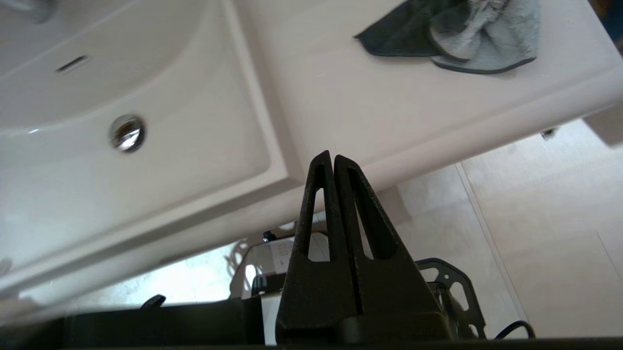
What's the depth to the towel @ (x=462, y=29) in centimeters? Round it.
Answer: 34 centimetres
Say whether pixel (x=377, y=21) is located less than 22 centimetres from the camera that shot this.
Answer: No
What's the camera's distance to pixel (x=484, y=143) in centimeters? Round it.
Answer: 36 centimetres
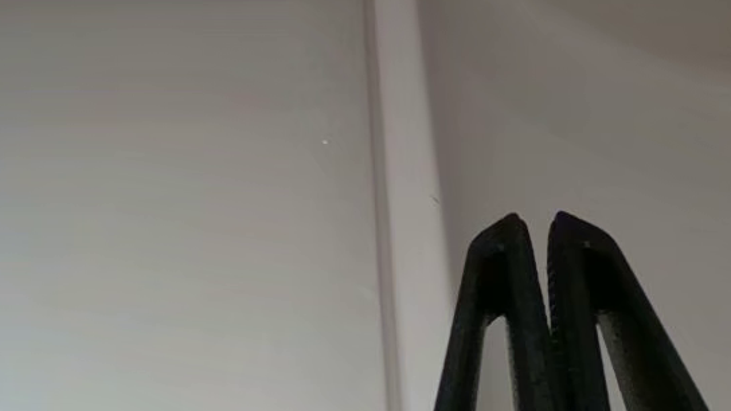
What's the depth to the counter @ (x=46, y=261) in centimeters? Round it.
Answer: 36 centimetres
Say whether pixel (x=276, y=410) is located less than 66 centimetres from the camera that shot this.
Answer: Yes
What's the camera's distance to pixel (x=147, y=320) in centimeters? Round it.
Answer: 33 centimetres
